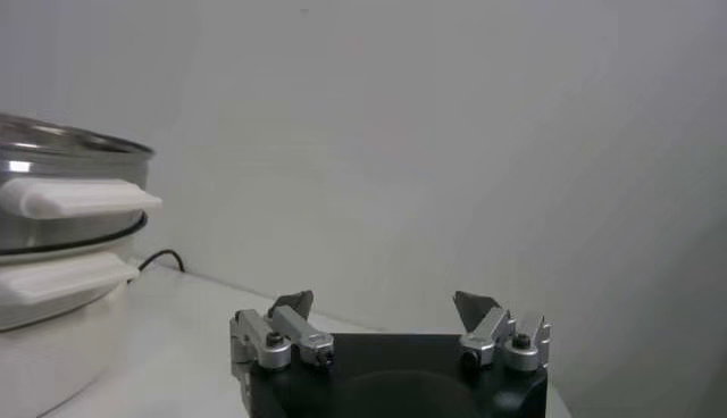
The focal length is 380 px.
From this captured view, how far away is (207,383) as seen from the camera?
1.186 ft

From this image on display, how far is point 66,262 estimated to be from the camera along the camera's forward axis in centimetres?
25.7

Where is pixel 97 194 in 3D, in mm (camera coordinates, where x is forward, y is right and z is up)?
(257, -187, 15)

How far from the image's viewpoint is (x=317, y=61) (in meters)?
0.598

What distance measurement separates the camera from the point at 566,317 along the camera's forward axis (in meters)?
0.561

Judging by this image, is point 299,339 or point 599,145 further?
point 599,145

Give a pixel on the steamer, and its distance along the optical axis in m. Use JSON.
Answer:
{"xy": [61, 245], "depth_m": 0.259}

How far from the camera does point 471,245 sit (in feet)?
1.861

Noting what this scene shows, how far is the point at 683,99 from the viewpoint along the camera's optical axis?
500 mm

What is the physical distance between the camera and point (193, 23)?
625 mm

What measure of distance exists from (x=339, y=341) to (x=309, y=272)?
460mm

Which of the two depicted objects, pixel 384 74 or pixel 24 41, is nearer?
pixel 384 74

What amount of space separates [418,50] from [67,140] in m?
0.468

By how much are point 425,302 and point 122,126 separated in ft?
2.019

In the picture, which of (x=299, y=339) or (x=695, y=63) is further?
(x=695, y=63)

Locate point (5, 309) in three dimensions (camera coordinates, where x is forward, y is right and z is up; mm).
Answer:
(237, -231, -60)

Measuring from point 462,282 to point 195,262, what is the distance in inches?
17.74

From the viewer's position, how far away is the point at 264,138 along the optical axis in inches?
24.59
